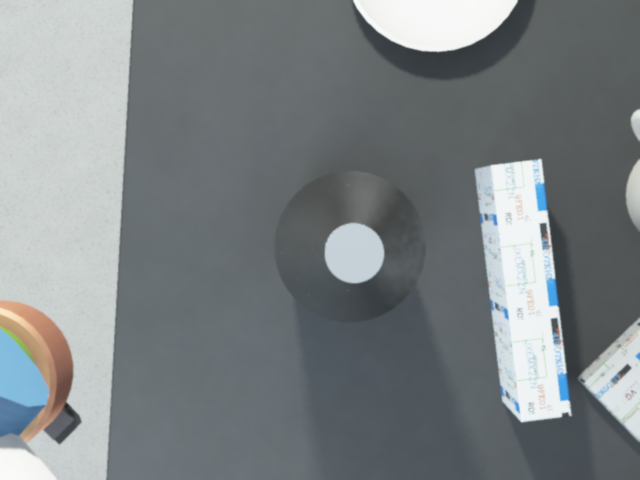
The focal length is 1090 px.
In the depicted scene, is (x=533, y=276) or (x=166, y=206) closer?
(x=533, y=276)

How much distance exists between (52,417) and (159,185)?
1.053ft

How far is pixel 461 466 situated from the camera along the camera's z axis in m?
0.870

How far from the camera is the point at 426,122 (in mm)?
860

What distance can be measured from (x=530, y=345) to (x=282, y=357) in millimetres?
200

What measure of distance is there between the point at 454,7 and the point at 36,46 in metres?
1.107

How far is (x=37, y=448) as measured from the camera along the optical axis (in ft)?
5.954

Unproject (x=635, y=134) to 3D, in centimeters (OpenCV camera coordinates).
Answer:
(24.2, -8.1, 83.6)

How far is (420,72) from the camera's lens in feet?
2.817

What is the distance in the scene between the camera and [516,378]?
785mm

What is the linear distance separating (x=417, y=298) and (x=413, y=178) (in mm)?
95

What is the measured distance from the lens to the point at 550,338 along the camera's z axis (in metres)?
0.783

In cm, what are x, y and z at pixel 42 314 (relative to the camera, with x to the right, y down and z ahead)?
(-15.2, 4.1, 59.6)

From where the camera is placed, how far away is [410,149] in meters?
0.861

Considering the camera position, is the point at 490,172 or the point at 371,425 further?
the point at 371,425

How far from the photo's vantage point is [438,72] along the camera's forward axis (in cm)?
85.9

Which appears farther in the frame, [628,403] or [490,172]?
[628,403]

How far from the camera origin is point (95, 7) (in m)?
1.788

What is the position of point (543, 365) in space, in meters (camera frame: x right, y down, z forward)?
(0.161, 0.090, 0.784)

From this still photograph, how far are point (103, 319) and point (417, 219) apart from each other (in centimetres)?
126.0

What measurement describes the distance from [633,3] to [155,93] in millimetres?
383
